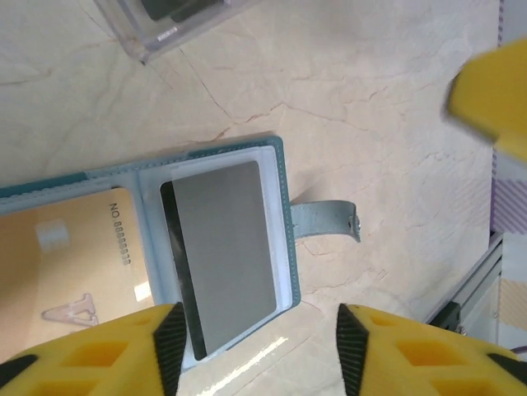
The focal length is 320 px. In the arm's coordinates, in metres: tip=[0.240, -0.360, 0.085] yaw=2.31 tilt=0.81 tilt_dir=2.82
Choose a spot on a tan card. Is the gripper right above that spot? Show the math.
Tan card: pixel (65, 255)
Where the gripper would land: (164, 272)
Gap right in the picture ≈ -0.037 m
Gap up in the picture ≈ 0.014 m
Picture right, in the arm's axes = (cos(yaw), sin(yaw)) = (cos(2.31), sin(2.31)) = (-0.674, 0.739)
Picture up, in the arm's axes = (-sin(yaw), cos(yaw)) = (-0.739, -0.674)
Move = gap right × picture right + gap up × picture up = -0.037 × (-0.674, 0.739) + 0.014 × (-0.739, -0.674) = (0.015, -0.037) m
New position = tip + move = (0.240, -0.360) + (0.015, -0.037) = (0.255, -0.397) m
Distance to move = √(0.015² + (-0.037)²) = 0.040 m
Lined up (within 0.02 m)? 0.040 ≥ 0.02, so no
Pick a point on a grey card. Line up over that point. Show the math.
Grey card: pixel (222, 247)
Where the gripper would land: (164, 272)
Gap right in the picture ≈ 0.029 m
Gap up in the picture ≈ 0.006 m
Picture right, in the arm's axes = (cos(yaw), sin(yaw)) = (cos(2.31), sin(2.31)) = (-0.674, 0.739)
Picture up, in the arm's axes = (-sin(yaw), cos(yaw)) = (-0.739, -0.674)
Move = gap right × picture right + gap up × picture up = 0.029 × (-0.674, 0.739) + 0.006 × (-0.739, -0.674) = (-0.024, 0.017) m
New position = tip + move = (0.240, -0.360) + (-0.024, 0.017) = (0.216, -0.343) m
Distance to move = √((-0.024)² + 0.017²) = 0.029 m
Already lined up (within 0.02 m)? 0.029 ≥ 0.02, so no
